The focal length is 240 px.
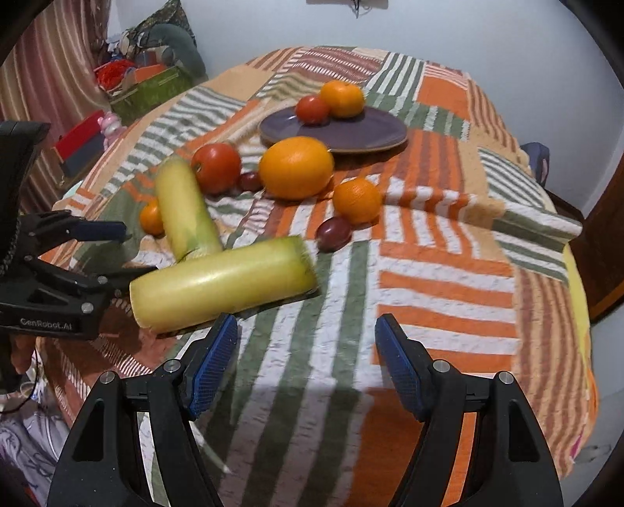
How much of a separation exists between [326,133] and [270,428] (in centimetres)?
30.3

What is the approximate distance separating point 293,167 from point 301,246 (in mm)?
76

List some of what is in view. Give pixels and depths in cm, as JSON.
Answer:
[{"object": "table", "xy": [448, 273], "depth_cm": 14.2}, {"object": "plate", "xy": [371, 132], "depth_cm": 27.1}]

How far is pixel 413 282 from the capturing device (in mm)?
139

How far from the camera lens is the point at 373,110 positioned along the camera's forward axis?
11.97 inches

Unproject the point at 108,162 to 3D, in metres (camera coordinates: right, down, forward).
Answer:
(-0.328, -0.161, 0.278)

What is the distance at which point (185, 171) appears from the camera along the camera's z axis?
16.9cm

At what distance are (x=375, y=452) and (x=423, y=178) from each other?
0.222 metres

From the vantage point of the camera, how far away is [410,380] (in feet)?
0.229

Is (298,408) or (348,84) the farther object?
(348,84)

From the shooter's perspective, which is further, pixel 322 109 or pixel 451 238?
pixel 322 109

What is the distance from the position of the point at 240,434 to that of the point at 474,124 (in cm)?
53.0

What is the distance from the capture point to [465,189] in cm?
20.0

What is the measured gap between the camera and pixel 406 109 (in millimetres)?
332

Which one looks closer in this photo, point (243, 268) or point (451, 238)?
point (243, 268)

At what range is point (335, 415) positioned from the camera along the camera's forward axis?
0.088 meters

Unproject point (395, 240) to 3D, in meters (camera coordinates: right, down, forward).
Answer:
(0.062, -0.012, 0.158)

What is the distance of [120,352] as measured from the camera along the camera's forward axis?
115 millimetres
